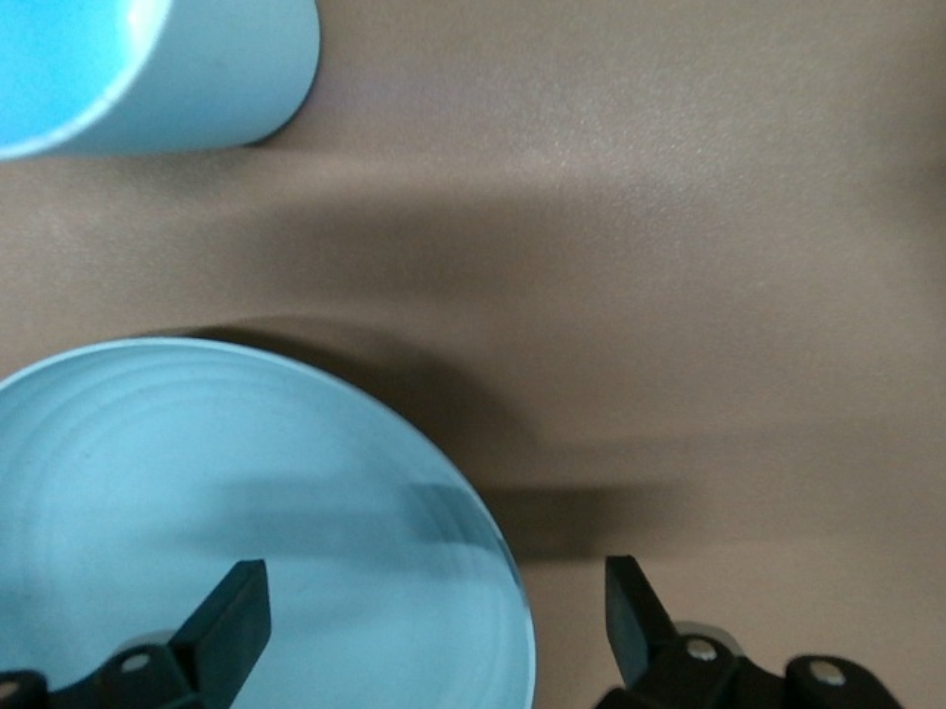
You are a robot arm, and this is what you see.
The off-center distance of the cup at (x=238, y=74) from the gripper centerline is four centimetres left.
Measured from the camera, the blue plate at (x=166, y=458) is nineteen centimetres away.
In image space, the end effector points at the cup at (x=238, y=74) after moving up.
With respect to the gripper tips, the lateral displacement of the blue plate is nine centimetres left.
